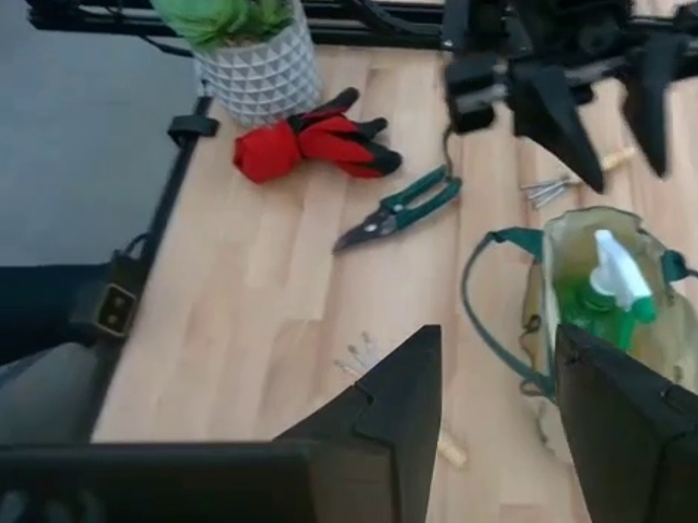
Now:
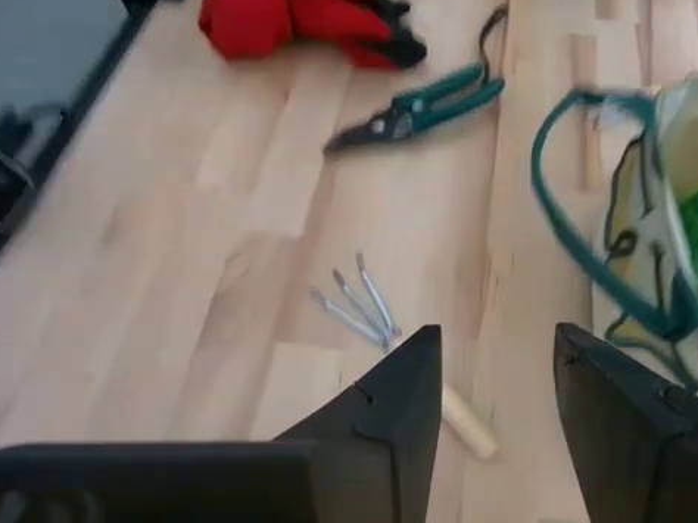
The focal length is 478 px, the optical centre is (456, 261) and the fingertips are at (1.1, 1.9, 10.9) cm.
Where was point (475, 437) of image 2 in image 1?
[451, 454]
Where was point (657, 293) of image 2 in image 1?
[546, 362]
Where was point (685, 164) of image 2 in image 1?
[573, 263]
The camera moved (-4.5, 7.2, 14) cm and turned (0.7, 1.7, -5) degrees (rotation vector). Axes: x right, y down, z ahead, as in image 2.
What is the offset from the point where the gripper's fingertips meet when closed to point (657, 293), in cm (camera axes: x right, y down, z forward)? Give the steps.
In image 1: (546, 362)
Lens distortion: small
Corrected for the turn = (546, 362) rotated by (-0.7, -1.7, 5) degrees = (522, 374)
Parallax in x = 522 - 657 = -135 px
Pixels from centre = 522 - 456 = 66 px
Depth = (focal length · move right - pixels from centre · move ahead) / parallax = (478 · (-4.5) - 66 · 14) / (-135) = (-2151 - 924) / (-135) = -3075 / (-135) = 22.8 cm
Right of the camera = (x - centre x) · depth / focal length = (657 - 456) · 22.8 / 478 = 9.6 cm
Down from the camera = (y - centre y) · depth / focal length = (293 - 261) · 22.8 / 478 = 1.5 cm
Offset = (right, down, depth) - fingertips = (9.6, 1.5, 22.8) - (1.1, 1.9, 10.9) = (8.5, -0.4, 11.9) cm
Between the fingers? no
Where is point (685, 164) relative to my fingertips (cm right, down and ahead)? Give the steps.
In image 1: (573, 263)
Lens distortion: small
Corrected for the turn = (573, 263) rotated by (-0.7, -1.7, 5) degrees = (557, 278)
Parallax in x = 557 - 685 = -128 px
Pixels from centre = 557 - 456 = 101 px
Depth = (focal length · move right - pixels from centre · move ahead) / parallax = (478 · (-4.5) - 101 · 14) / (-128) = (-2151 - 1414) / (-128) = -3565 / (-128) = 27.9 cm
Right of the camera = (x - centre x) · depth / focal length = (685 - 456) · 27.9 / 478 = 13.4 cm
Down from the camera = (y - centre y) · depth / focal length = (164 - 261) · 27.9 / 478 = -5.7 cm
Offset = (right, down, depth) - fingertips = (13.4, -5.7, 27.9) - (1.1, 1.9, 10.9) = (12.3, -7.6, 17.0) cm
Between the fingers? no
